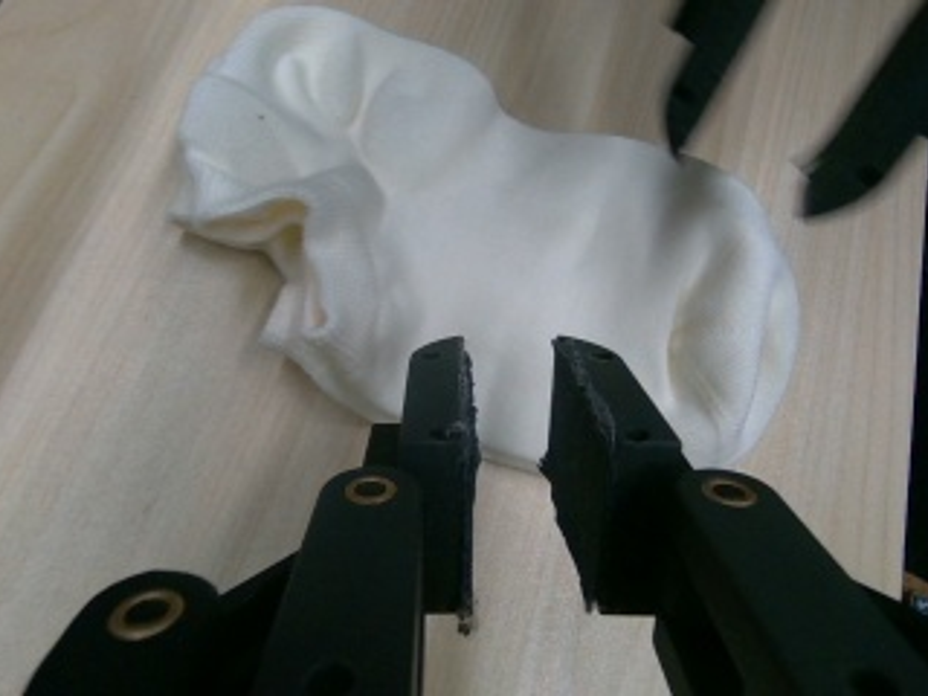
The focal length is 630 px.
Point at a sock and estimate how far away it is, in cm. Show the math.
Location: (494, 247)
Endpoints: (178, 136), (781, 395)
Size in pixels = sqrt((781 - 178)**2 + (395 - 136)**2) = 656 px
Real size ~ 15.1 cm
Distance from the camera = focal length * real size / size in pixels = 630 * 15.1 / 656 = 14.5 cm
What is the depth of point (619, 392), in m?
0.081
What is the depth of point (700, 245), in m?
0.153
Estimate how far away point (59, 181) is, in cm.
14.7
